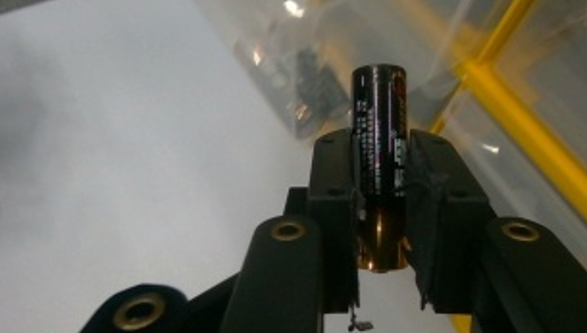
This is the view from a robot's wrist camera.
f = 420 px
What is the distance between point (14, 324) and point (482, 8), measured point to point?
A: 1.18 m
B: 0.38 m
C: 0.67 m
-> B
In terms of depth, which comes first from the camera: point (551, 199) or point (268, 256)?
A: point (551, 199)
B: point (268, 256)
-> B
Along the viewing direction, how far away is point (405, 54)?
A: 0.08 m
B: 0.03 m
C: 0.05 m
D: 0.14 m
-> D
